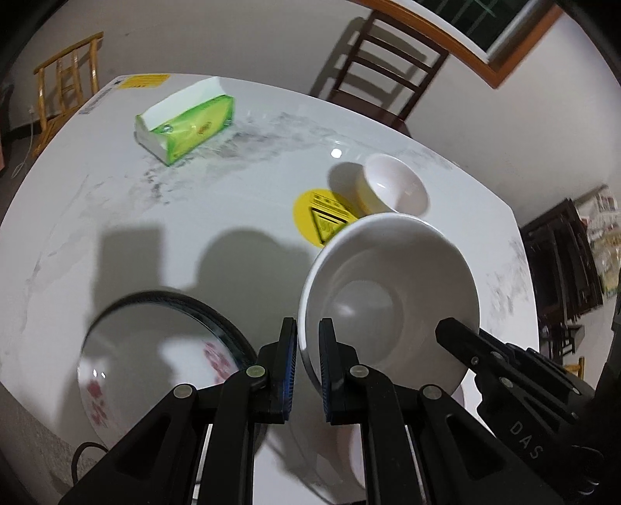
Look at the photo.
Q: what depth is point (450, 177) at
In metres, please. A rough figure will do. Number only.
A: 0.49
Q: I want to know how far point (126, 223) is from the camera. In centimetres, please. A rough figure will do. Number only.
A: 23
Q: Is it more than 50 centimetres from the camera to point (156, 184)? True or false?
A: false
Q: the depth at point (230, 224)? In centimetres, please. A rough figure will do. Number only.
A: 27
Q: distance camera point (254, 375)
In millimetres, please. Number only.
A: 76
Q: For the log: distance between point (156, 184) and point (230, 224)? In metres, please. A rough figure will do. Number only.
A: 0.13
